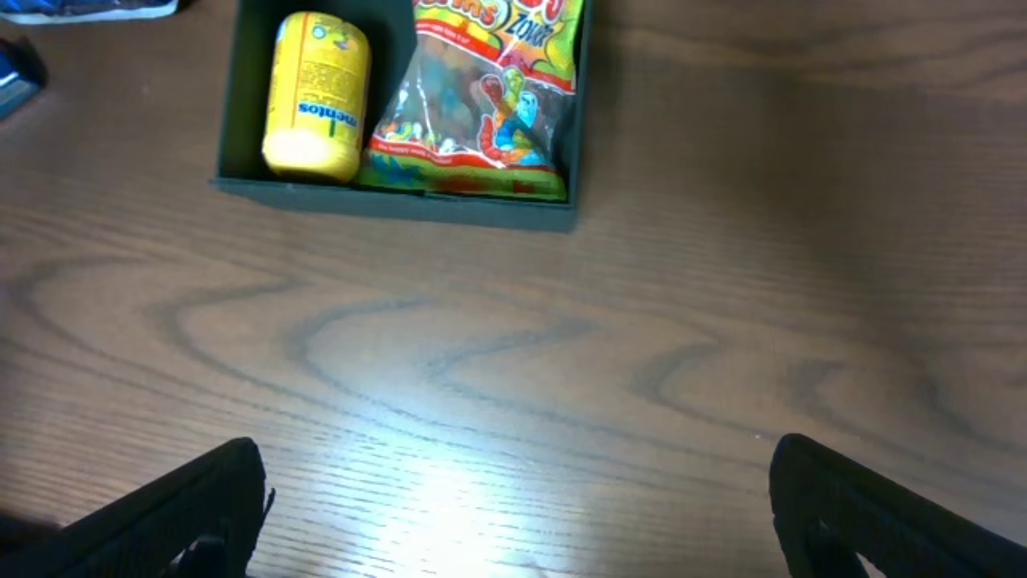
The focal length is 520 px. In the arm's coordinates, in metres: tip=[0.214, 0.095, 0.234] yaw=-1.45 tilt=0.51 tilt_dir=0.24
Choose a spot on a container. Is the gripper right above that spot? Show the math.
Container: pixel (283, 191)
Spot straight below the gripper: (535, 371)
Offset right in the picture ≈ -0.143 m
Offset up in the picture ≈ 0.104 m
Picture right, in the arm's axes = (cos(yaw), sin(yaw)) = (cos(-1.45), sin(-1.45)) = (0.121, -0.993)
Picture up, in the arm's axes = (-sin(yaw), cos(yaw)) = (0.993, 0.121)
Move = offset right × picture right + offset up × picture up = -0.143 × (0.121, -0.993) + 0.104 × (0.993, 0.121) = (0.086, 0.155) m
Target = tip + move = (0.214, 0.095) + (0.086, 0.155) = (0.300, 0.250) m
Distance to move = √(0.086² + 0.155²) = 0.177 m
Lined up (within 0.02 m)? 0.177 ≥ 0.02, so no
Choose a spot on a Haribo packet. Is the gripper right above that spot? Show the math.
Haribo packet: pixel (469, 129)
Spot straight below the gripper: (535, 371)
Offset right in the picture ≈ -0.040 m
Offset up in the picture ≈ 0.147 m
Picture right, in the arm's axes = (cos(yaw), sin(yaw)) = (cos(-1.45), sin(-1.45)) = (0.121, -0.993)
Picture up, in the arm's axes = (-sin(yaw), cos(yaw)) = (0.993, 0.121)
Move = offset right × picture right + offset up × picture up = -0.040 × (0.121, -0.993) + 0.147 × (0.993, 0.121) = (0.141, 0.058) m
Target = tip + move = (0.214, 0.095) + (0.141, 0.058) = (0.355, 0.153) m
Distance to move = √(0.141² + 0.058²) = 0.152 m
Lined up (within 0.02 m)? 0.152 ≥ 0.02, so no
